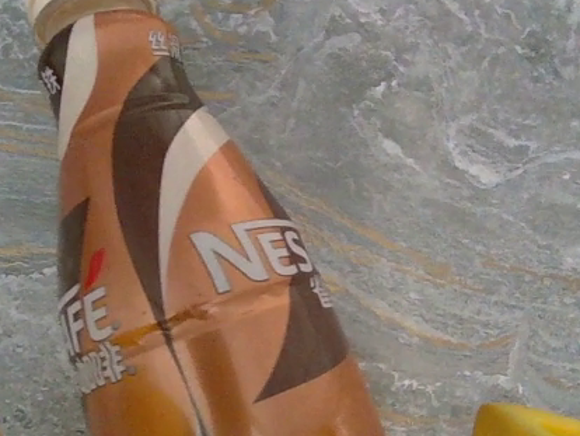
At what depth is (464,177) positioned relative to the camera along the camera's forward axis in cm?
17.0

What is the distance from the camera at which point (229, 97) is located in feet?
0.532

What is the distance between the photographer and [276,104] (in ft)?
0.539

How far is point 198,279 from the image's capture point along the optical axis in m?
0.099

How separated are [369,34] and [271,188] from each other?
57mm

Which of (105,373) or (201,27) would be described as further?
(201,27)

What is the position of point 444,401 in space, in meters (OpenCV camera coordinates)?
(0.044, 0.053, 0.161)

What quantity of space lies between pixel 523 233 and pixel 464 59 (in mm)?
56

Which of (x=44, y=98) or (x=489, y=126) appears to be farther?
(x=489, y=126)

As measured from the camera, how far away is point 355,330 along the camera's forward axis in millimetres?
159

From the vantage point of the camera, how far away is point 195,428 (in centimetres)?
9.1

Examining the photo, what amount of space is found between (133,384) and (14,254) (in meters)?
0.075

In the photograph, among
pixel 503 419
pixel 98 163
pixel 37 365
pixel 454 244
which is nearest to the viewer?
pixel 503 419

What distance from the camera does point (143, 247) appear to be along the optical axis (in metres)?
0.101

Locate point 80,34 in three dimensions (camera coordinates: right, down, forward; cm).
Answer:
(-4.8, -4.2, 12.1)

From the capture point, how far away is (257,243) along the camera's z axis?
0.107m

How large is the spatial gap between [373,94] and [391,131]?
12 millimetres

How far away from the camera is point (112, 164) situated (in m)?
0.108

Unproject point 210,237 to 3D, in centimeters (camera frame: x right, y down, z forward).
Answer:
(-1.5, 0.4, 10.3)

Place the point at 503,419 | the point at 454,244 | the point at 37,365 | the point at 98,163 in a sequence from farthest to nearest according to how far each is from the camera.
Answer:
the point at 454,244 > the point at 37,365 > the point at 98,163 > the point at 503,419

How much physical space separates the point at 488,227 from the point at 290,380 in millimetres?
96

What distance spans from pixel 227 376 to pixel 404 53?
0.392 ft

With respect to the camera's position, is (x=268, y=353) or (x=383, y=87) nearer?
(x=268, y=353)
